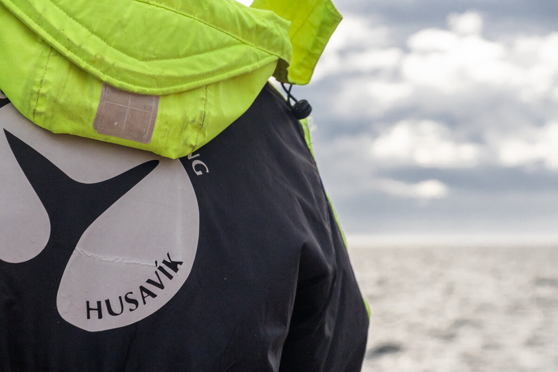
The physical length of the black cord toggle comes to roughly 5.0 cm.
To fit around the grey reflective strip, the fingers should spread 5.0 cm.
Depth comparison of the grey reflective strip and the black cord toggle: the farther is the black cord toggle.
